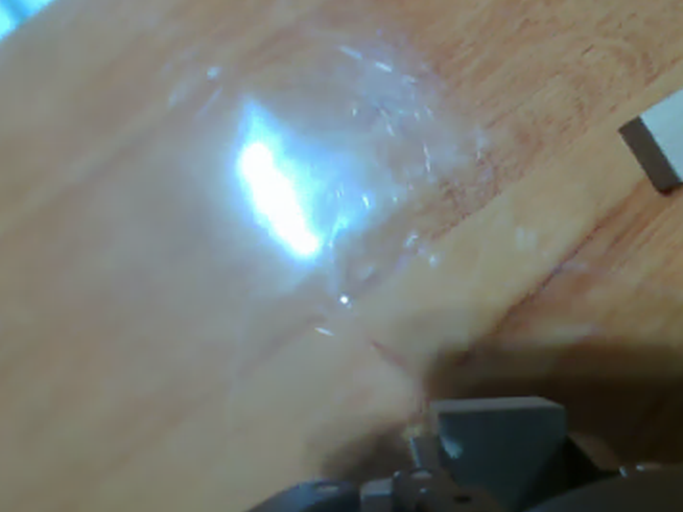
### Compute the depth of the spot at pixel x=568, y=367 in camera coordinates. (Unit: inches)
Roughly 13.4 inches

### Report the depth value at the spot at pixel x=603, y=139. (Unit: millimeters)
Roughly 337 millimeters

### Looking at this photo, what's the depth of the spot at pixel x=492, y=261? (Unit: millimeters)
Roughly 340 millimeters

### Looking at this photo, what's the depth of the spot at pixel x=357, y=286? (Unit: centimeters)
Roughly 34.1 centimeters

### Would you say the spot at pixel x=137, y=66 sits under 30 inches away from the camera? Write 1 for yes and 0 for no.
1

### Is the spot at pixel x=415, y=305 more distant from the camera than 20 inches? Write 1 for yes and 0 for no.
0

